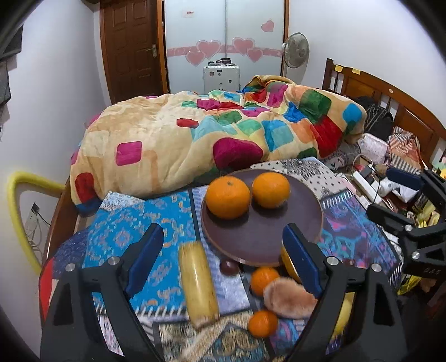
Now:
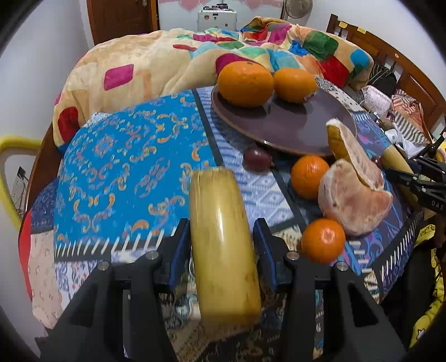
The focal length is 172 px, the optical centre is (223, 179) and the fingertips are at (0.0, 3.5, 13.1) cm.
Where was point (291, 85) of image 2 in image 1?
[265, 197]
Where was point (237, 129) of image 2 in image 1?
[217, 247]
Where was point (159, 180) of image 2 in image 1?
[164, 276]
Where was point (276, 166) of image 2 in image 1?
[243, 269]
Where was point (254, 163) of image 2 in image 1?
[227, 271]
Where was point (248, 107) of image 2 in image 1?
[229, 219]
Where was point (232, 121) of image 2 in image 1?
[214, 240]
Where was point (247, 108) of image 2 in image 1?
[228, 220]
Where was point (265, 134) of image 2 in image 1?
[237, 250]
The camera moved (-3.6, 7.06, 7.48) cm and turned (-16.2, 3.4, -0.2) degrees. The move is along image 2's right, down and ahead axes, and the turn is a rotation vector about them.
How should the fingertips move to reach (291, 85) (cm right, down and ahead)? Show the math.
Same point in image 1: (265, 197)
Lens distortion: too large to triangulate
Depth by eye ≈ 17.8 cm
Right of the camera ≈ 8.4 cm
Down from the camera ≈ -11.8 cm
From the fingertips = (right, down, depth) − fingertips = (8.4, -11.8, 17.8) − (0.0, 3.5, 13.1) = (8.4, -15.3, 4.7) cm
Between the fingers? no
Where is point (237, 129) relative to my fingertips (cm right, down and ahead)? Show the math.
Same point in image 1: (217, 247)
Lens distortion: too large to triangulate
Depth by eye ≈ 15.3 cm
Right of the camera ≈ 1.3 cm
Down from the camera ≈ -4.7 cm
From the fingertips = (right, down, depth) − fingertips = (1.3, -4.7, 15.3) − (0.0, 3.5, 13.1) = (1.3, -8.2, 2.2) cm
Between the fingers? no
